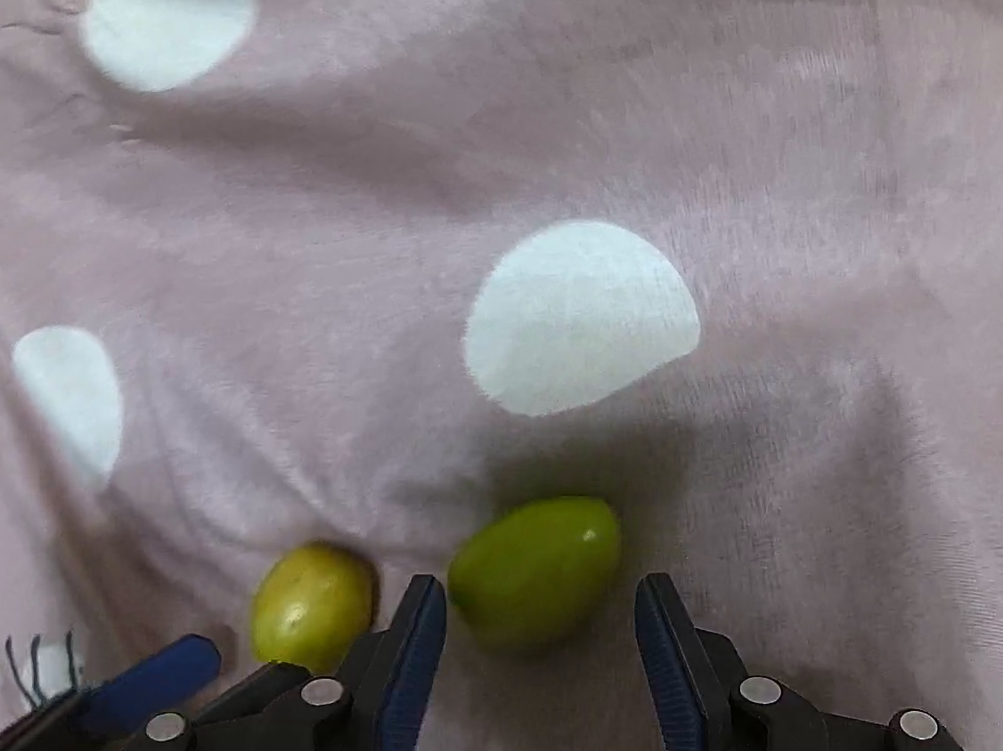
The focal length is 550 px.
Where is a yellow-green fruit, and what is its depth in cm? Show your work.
Location: (534, 573)
Opposite edges: (465, 619), (618, 523)
Apparent size = sqrt((618 - 465)**2 + (619 - 523)**2) = 181 px
Physical size ~ 4.2 cm
Depth = focal length * physical size / apparent size = 550 * 4.2 / 181 = 12.8 cm
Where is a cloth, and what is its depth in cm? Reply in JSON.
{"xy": [802, 199], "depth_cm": 14.6}
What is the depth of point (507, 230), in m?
0.161
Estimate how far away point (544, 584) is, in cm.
12.0
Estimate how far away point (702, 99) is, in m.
0.131
